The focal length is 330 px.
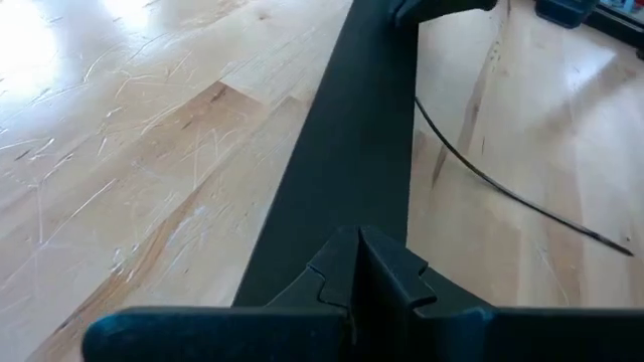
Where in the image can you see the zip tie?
(503, 191)

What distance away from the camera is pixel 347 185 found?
16.9 centimetres

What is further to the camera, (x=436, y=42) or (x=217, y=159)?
(x=436, y=42)

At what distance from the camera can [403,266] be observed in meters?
0.07

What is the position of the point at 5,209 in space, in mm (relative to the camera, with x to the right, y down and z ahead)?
(-143, 12, 145)

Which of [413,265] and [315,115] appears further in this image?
[315,115]

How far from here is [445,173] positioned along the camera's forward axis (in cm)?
22.5

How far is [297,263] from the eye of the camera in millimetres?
142

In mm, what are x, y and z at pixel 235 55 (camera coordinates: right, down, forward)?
(-65, -95, 240)

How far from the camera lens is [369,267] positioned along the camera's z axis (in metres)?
0.09

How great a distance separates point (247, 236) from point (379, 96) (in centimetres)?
12.5

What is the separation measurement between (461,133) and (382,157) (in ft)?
0.34

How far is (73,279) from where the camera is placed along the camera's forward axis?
5.40 inches

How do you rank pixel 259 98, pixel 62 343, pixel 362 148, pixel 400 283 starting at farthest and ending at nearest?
pixel 259 98 > pixel 362 148 > pixel 62 343 > pixel 400 283

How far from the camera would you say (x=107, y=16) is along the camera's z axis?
0.757 ft

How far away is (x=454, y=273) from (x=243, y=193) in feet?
0.41

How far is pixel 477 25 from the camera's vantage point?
0.38 m

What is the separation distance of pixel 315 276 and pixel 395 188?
113 mm
